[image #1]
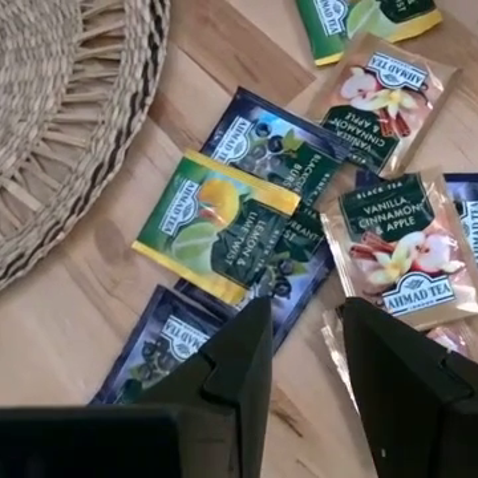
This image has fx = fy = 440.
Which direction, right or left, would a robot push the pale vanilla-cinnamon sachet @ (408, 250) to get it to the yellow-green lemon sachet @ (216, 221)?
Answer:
left
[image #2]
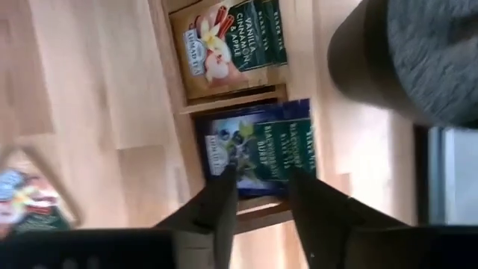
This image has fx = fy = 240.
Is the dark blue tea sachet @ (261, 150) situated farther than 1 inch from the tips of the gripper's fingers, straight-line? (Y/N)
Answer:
Y
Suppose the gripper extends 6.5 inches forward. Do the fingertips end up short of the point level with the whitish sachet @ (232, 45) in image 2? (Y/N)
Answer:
N
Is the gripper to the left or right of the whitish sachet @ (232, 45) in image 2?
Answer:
right
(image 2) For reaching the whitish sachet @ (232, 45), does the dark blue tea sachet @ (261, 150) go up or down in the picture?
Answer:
up
